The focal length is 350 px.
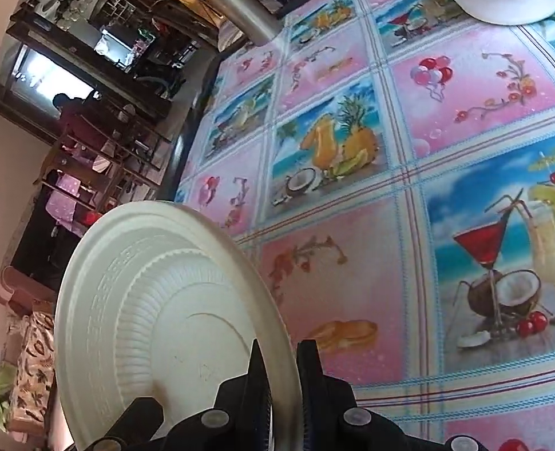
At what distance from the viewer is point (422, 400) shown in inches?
6.00

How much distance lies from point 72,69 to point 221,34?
10.210 feet

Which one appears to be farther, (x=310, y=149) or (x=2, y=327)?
(x=2, y=327)

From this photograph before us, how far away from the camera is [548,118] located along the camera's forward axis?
0.174m

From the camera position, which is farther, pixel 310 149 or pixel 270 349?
pixel 310 149

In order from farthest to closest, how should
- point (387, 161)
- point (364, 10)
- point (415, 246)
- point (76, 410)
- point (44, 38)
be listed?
point (44, 38), point (364, 10), point (387, 161), point (415, 246), point (76, 410)

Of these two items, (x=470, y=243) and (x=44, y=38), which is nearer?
(x=470, y=243)

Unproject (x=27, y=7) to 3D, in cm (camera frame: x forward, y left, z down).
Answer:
(282.3, 298.5, -274.0)

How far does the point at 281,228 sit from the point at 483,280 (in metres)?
0.176

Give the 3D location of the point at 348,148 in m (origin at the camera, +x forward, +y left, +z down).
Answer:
(0.294, -0.060, -0.067)

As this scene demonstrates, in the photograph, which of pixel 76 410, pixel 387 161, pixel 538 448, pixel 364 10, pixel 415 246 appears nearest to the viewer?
pixel 538 448

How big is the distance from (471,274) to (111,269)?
0.634 feet

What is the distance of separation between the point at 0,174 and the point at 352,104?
5.278 metres

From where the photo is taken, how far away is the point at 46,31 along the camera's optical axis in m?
3.104

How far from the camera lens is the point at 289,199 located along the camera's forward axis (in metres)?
0.314

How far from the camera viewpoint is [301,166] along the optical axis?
0.327 metres

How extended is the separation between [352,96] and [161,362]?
0.937 ft

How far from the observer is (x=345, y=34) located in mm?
409

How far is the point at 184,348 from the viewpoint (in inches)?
7.01

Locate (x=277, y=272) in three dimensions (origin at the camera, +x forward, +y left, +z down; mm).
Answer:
(277, 0, 37)

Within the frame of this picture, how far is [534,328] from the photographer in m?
0.132

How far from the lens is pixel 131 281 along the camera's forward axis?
0.582 feet

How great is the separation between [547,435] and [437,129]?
21.1 cm
